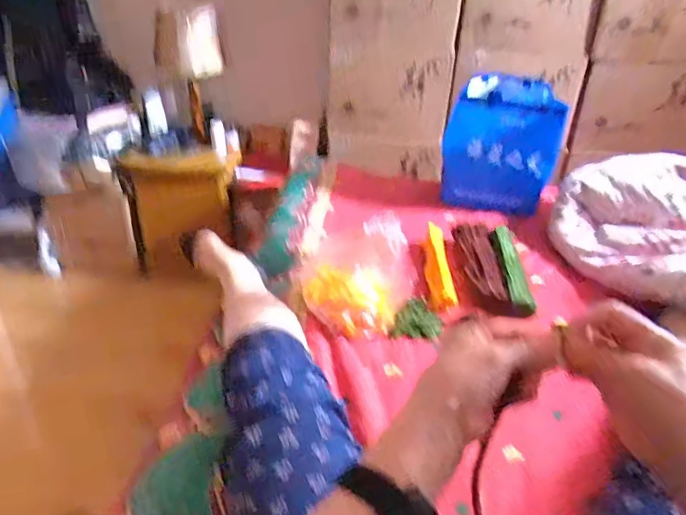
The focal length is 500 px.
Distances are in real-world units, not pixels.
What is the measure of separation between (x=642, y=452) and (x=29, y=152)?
181.4cm

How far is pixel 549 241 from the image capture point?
3.813ft

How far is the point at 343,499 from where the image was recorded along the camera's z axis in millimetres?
309

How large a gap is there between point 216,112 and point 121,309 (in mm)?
797

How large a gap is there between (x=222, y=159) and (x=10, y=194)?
2.530 ft

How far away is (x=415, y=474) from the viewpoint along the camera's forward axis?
335 mm

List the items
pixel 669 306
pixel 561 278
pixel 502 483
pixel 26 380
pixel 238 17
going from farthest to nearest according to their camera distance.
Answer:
pixel 26 380 → pixel 238 17 → pixel 561 278 → pixel 669 306 → pixel 502 483

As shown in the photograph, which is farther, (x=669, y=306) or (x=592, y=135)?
(x=592, y=135)

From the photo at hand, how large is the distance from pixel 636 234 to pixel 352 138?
0.880m

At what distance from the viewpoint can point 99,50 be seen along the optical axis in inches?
64.98

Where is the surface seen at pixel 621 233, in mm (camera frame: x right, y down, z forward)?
(542, -47, 1008)

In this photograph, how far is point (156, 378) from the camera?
70.89 inches

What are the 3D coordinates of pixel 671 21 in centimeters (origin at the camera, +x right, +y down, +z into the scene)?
(82.4, -59.2, 130.4)

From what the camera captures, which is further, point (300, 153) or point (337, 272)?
point (300, 153)

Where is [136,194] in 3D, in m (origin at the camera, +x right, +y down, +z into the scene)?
(-0.722, -0.219, 1.717)

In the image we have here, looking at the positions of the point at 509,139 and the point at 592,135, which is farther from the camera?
the point at 592,135

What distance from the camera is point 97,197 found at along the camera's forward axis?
5.427ft

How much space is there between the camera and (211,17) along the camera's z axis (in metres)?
1.580

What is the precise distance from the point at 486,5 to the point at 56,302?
175.5cm

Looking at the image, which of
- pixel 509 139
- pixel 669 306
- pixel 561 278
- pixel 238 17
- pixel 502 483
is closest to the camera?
pixel 502 483

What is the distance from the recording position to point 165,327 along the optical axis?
1.794 metres

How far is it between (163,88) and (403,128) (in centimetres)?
84.2

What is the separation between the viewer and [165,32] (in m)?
1.611
